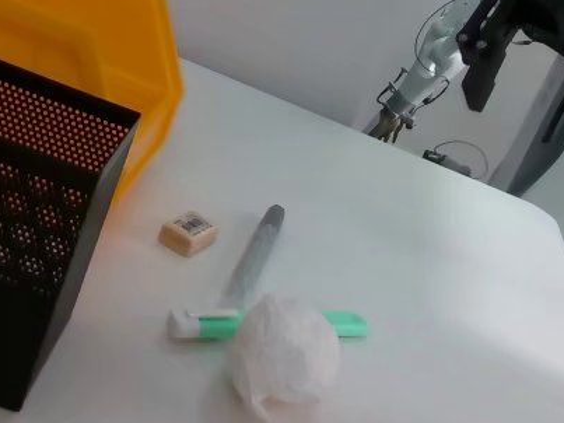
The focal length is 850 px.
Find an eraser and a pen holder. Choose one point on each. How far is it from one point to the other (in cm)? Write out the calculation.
Eraser: at (191, 231), depth ≈ 49.8 cm
Pen holder: at (11, 157), depth ≈ 30.6 cm
Difference in the image plane ≈ 7.1 cm
Depth difference = 49.8 - 30.6 = 19.2 cm
Total distance = sqrt(difference in the image plane^2 + depth difference^2) = sqrt(7.1^2 + 19.2^2) = 20.5 cm
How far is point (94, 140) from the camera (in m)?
0.378
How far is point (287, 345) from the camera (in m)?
0.385
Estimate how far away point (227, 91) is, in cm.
79.5
